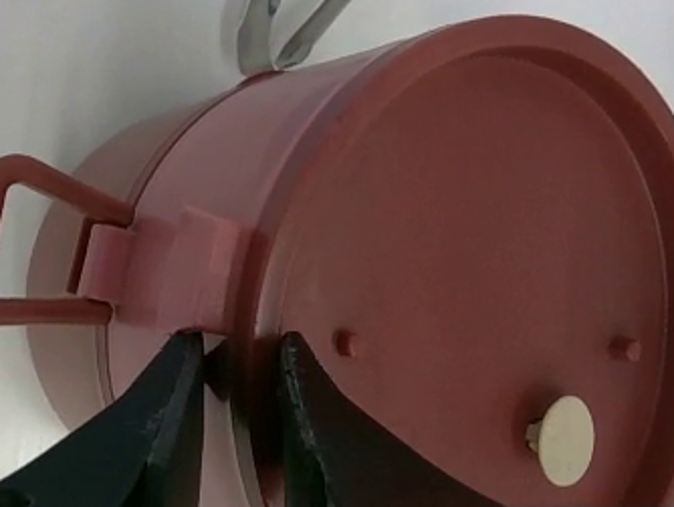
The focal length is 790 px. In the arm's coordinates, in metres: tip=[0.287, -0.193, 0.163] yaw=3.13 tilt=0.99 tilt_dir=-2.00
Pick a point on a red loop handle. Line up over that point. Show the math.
Red loop handle: at (101, 209)
Spot straight below the gripper: (235, 353)
Error right in the picture ≈ -0.008 m
Error up in the picture ≈ 0.029 m
Picture right, in the arm's axes = (cos(yaw), sin(yaw)) = (cos(3.13), sin(3.13)) = (-1.000, 0.012)
Picture up, in the arm's axes = (-sin(yaw), cos(yaw)) = (-0.012, -1.000)
Move = error right * picture right + error up * picture up = -0.008 * (-1.000, 0.012) + 0.029 * (-0.012, -1.000) = (0.008, -0.029) m
Target = tip + move = (0.287, -0.193) + (0.008, -0.029) = (0.295, -0.222) m
Length of the move = sqrt(0.008^2 + (-0.029)^2) = 0.030 m
Lined up to begin with (within 0.02 m)? 0.030 >= 0.02, so no
